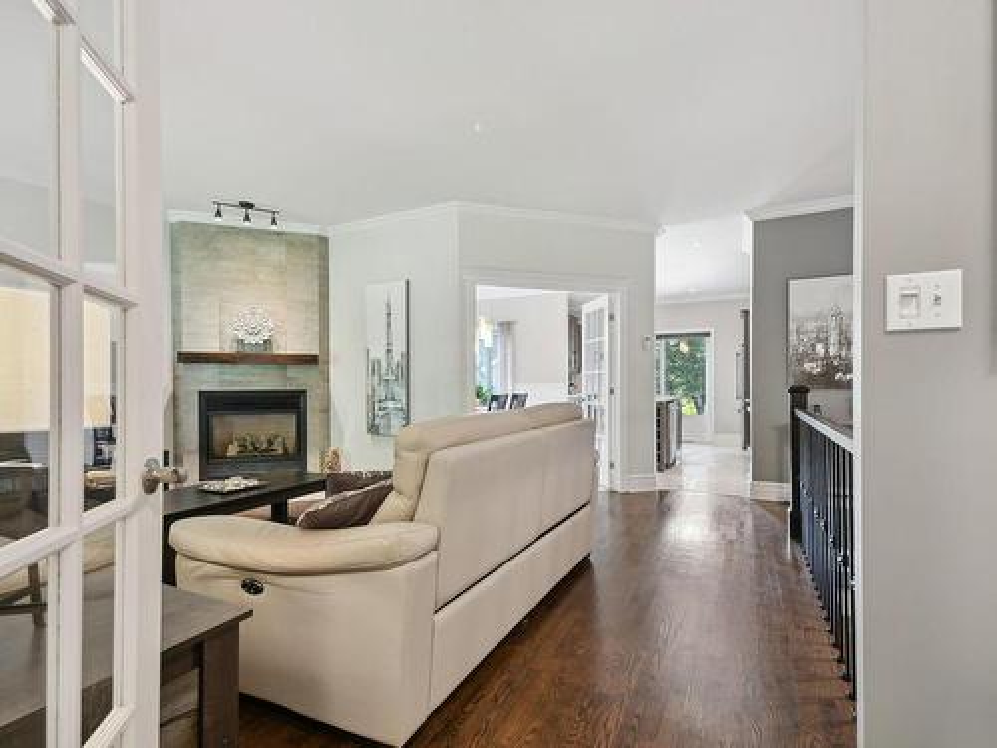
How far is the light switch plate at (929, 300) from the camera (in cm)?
104.5
